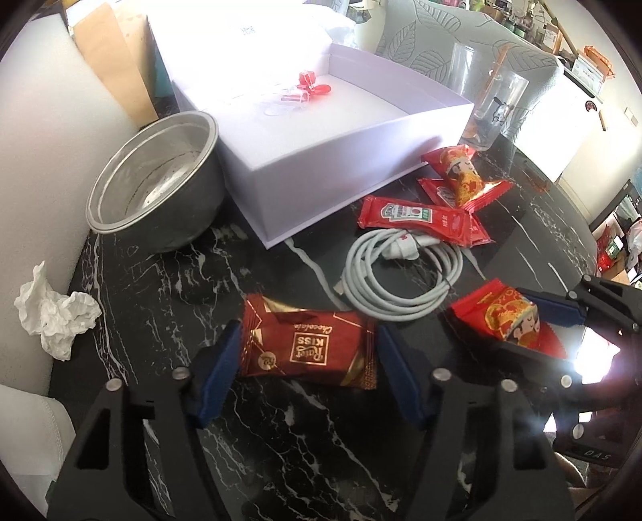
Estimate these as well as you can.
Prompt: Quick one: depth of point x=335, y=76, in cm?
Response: The distance from the camera to point x=335, y=76 is 28.9 centimeters.

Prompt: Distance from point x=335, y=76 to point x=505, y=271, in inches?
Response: Going straight from point x=505, y=271 to point x=335, y=76 covers 13.0 inches.

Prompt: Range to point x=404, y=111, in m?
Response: Point x=404, y=111 is at a depth of 0.240 meters.

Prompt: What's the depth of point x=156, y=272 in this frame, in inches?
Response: Point x=156, y=272 lies at roughly 5.5 inches from the camera.

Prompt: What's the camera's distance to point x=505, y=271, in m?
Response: The estimated depth of point x=505, y=271 from the camera is 0.144 meters.

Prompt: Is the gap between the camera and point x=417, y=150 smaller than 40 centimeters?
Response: Yes.

